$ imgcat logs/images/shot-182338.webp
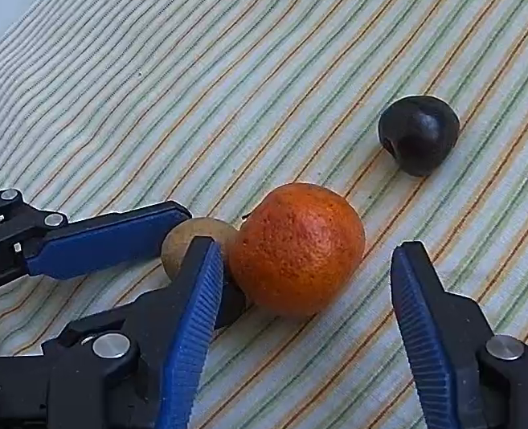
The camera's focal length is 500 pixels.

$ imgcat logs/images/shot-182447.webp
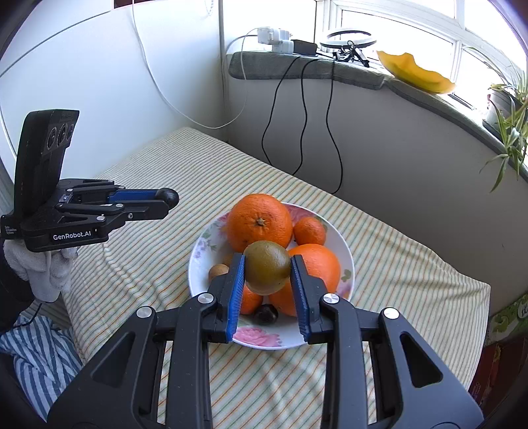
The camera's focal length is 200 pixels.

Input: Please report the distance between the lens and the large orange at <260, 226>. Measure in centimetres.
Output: 19.6 centimeters
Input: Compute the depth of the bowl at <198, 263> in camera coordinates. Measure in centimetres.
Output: 20.4 centimeters
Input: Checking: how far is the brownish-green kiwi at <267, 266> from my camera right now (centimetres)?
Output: 10.8 centimeters
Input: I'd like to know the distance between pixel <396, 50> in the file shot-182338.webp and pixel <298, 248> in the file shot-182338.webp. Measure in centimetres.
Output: 8.9 centimeters
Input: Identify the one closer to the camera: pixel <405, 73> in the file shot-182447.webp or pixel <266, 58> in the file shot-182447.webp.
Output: pixel <405, 73> in the file shot-182447.webp
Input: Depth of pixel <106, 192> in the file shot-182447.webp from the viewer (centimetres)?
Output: 16.2 centimeters
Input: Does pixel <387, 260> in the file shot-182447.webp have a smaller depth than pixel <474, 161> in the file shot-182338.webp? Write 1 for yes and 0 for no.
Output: 0
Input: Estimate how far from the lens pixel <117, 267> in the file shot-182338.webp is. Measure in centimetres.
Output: 17.7 centimeters
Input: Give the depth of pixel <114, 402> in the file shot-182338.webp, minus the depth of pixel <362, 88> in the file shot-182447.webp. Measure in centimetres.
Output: -23.5 centimeters
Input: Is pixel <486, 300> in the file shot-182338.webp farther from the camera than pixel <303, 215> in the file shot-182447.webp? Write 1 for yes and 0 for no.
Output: 0
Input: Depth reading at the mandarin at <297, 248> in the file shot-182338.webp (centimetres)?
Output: 12.5 centimeters
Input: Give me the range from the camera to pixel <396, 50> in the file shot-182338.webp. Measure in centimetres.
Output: 16.8 centimeters
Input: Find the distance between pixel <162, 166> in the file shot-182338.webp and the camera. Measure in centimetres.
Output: 18.7 centimeters
